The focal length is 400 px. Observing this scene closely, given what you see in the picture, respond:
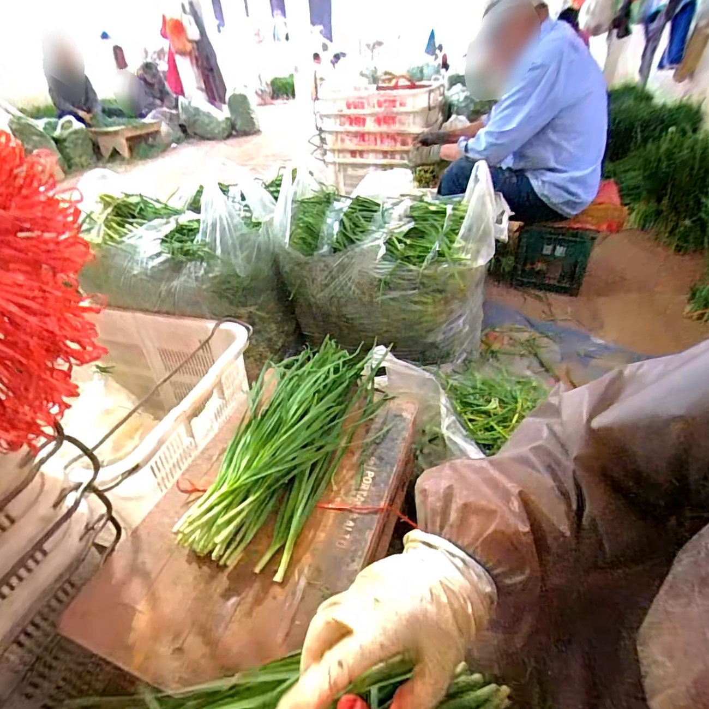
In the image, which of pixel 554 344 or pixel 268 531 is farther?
pixel 554 344

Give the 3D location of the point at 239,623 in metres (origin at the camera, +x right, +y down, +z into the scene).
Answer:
(-0.132, 0.309, 0.461)

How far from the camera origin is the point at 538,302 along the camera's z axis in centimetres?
180.0

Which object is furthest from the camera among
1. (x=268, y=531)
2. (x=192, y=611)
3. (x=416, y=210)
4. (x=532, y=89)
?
(x=532, y=89)

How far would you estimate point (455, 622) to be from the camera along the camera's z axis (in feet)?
0.854

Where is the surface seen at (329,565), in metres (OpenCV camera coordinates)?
(-0.031, 0.266, 0.505)

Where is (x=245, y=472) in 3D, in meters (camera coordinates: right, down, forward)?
(-0.144, 0.156, 0.532)

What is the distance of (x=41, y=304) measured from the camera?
356 millimetres

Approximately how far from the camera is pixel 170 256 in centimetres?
100.0

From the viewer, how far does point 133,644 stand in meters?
0.448

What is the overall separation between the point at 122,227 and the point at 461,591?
1.159m

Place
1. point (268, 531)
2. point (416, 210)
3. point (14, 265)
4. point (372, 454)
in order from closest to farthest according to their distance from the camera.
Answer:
point (14, 265), point (268, 531), point (372, 454), point (416, 210)

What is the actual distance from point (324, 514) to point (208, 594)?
0.552ft

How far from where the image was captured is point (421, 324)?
1.073m

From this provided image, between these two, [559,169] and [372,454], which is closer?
[372,454]

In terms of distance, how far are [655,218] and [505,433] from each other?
1.635 metres

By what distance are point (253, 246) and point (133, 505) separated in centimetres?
63.5

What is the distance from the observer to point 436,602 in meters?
0.261

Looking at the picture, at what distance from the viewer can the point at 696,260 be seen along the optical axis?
1.805m

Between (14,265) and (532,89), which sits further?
(532,89)

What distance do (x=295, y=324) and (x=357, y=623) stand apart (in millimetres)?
957

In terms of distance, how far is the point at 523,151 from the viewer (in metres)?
1.473

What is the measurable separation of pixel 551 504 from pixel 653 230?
2025 mm
